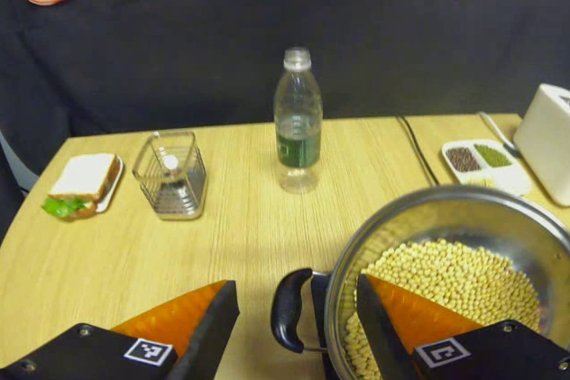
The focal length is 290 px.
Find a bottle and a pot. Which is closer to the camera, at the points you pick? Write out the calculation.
Bottle: at (299, 95), depth ≈ 32.3 cm
Pot: at (476, 217), depth ≈ 25.7 cm
Depths: 25.7 < 32.3
Closer: pot
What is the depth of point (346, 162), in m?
0.47
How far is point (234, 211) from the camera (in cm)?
39.1
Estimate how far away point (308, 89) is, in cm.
32.3
